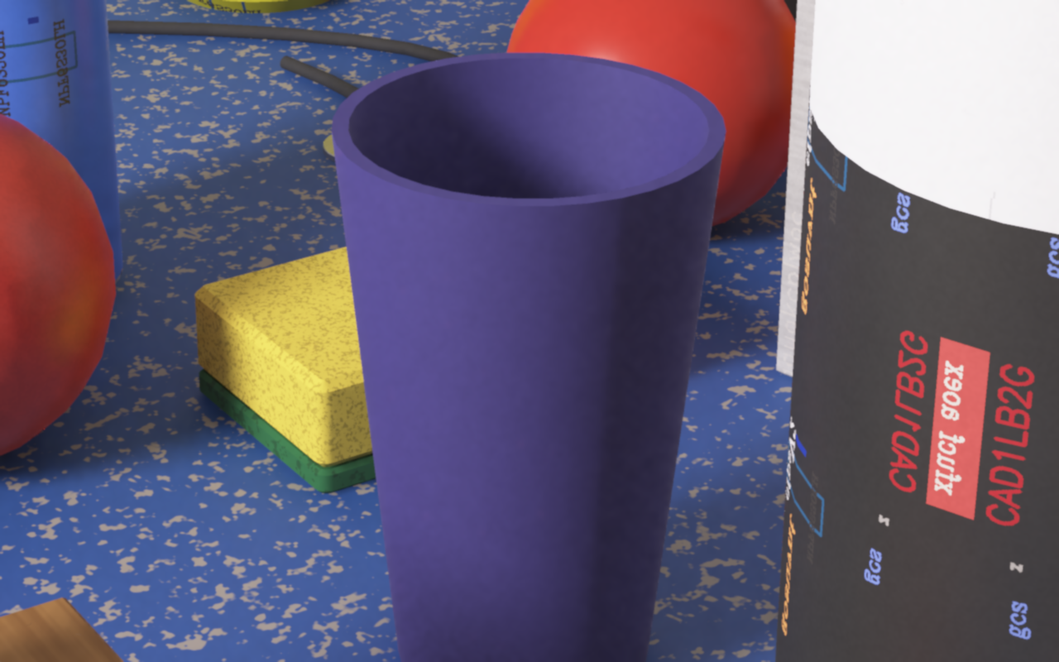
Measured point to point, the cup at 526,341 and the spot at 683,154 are 55 millimeters apart.
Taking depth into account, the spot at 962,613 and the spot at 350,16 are 505 millimeters apart.
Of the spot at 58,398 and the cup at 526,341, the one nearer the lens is the cup at 526,341.
